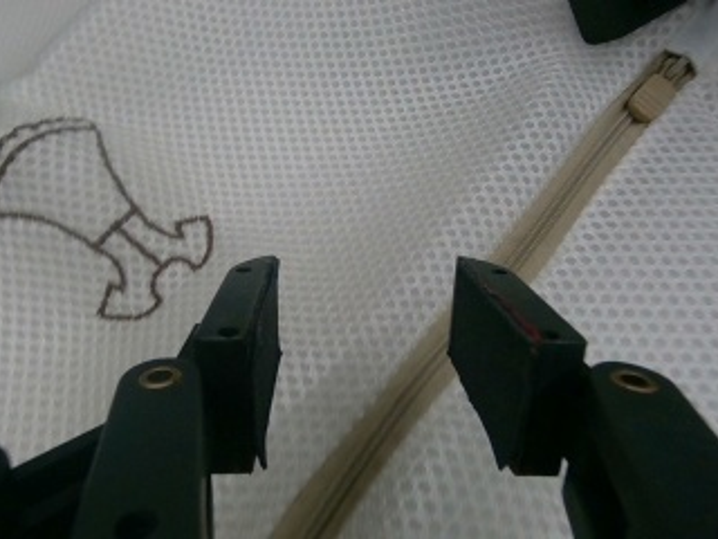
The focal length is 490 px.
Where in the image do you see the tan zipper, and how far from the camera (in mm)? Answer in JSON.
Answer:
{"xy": [541, 227], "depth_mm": 171}

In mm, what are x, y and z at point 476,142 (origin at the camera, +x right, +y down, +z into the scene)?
(44, -48, 187)

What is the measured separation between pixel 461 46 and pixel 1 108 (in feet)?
0.623

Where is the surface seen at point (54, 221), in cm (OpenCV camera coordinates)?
(-10.8, -1.7, 16.2)

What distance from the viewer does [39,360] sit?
0.475 ft

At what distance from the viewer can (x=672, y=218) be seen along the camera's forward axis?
6.83 inches

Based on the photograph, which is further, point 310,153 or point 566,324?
point 310,153

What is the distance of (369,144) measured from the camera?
19.7 centimetres

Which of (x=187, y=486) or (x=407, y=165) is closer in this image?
(x=187, y=486)

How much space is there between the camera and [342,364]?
0.150m

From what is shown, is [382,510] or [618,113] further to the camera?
[618,113]

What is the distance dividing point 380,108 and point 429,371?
11.5 cm

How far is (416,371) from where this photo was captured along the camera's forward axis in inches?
5.57

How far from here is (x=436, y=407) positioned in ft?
0.439

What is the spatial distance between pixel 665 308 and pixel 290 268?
0.121 m

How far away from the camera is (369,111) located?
0.203 metres

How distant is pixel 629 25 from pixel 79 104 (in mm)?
220

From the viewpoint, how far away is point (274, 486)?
13.4 cm
